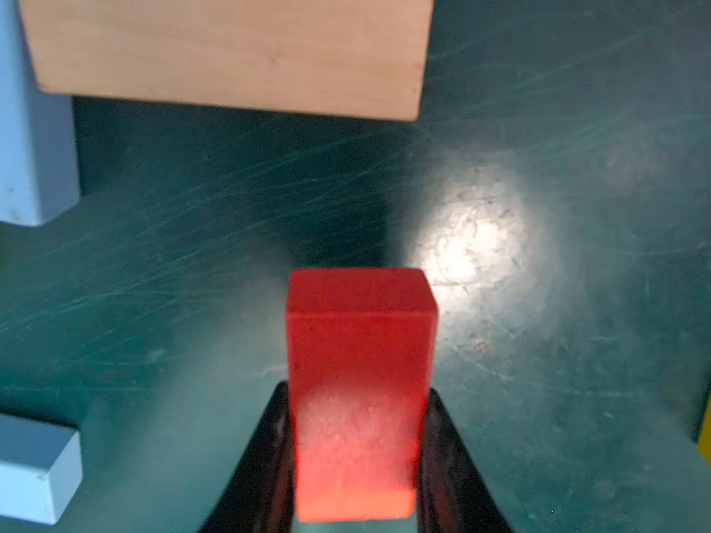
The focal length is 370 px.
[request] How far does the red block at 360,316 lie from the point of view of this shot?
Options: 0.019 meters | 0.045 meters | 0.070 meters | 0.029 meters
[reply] 0.070 meters
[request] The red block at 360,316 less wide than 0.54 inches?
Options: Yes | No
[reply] No
